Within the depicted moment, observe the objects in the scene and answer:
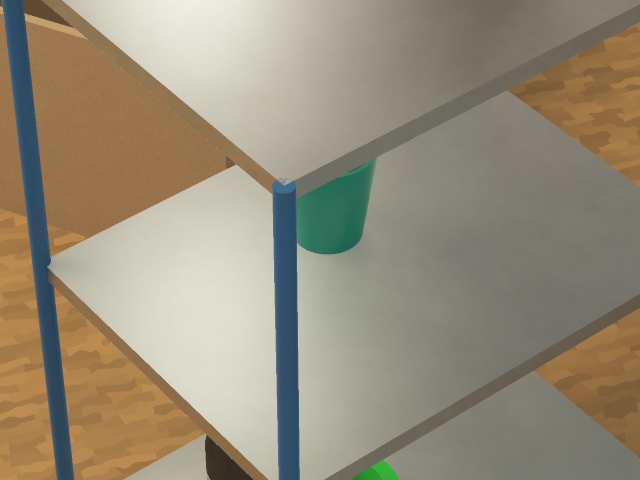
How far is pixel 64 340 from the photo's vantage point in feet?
6.390

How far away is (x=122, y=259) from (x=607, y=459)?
0.444m

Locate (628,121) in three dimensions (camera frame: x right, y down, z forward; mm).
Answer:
(283, -109, 2160)

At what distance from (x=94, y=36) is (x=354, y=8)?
156mm

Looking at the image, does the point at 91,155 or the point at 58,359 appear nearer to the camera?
the point at 58,359

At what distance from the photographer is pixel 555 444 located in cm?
183.9

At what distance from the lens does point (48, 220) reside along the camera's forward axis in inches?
80.82

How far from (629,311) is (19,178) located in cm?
65.1

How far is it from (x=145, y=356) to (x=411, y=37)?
1.008ft

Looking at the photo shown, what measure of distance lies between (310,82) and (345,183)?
226mm

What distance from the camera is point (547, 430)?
1.851 meters

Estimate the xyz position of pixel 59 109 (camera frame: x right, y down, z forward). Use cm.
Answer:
(-21.7, -10.9, 195.7)

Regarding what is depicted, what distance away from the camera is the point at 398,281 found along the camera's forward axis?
160.3 cm

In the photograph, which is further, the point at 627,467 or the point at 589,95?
the point at 589,95

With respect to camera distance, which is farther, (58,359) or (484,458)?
(484,458)

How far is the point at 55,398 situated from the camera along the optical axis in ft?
5.577

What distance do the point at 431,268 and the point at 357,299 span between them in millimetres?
60

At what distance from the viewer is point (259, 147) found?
1.309m

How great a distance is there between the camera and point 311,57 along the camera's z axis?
137.0 cm

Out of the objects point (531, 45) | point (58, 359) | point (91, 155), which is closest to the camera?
point (531, 45)

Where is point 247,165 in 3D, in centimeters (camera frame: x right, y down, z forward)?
(-4.0, -4.2, 131.0)

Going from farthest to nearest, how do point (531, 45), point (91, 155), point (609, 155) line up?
point (609, 155) → point (91, 155) → point (531, 45)

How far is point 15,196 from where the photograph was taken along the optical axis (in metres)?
2.053
